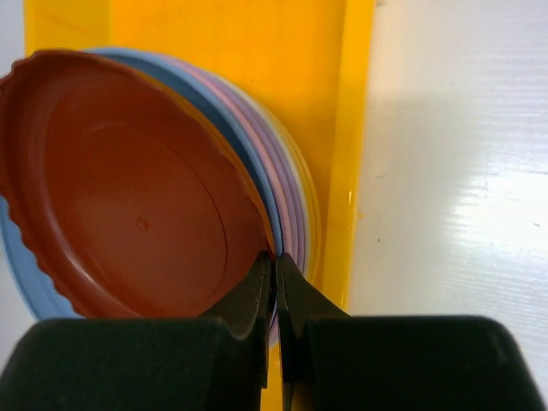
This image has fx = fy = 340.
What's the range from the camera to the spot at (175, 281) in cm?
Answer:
18.2cm.
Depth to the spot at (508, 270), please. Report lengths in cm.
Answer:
18.2cm.
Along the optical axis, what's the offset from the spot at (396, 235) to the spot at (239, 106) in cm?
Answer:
-5.5cm.
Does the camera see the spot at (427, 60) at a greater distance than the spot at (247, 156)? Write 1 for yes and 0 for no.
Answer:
1
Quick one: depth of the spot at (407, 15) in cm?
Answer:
19.2cm.
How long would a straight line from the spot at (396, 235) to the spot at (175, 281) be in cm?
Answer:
13.2cm.
